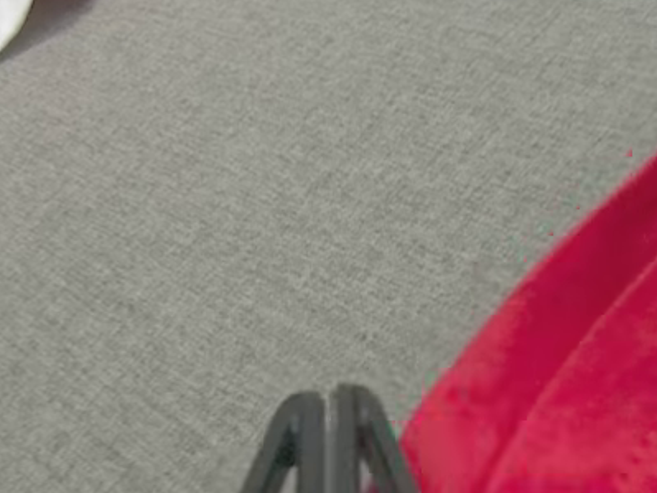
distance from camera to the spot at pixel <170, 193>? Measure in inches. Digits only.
7.8

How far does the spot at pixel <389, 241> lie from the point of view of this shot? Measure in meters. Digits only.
0.168

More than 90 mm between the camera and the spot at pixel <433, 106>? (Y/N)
Y

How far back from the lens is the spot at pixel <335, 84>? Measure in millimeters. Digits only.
211

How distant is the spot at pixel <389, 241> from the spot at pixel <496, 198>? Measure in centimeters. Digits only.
2.4

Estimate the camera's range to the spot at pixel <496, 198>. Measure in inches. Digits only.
6.7

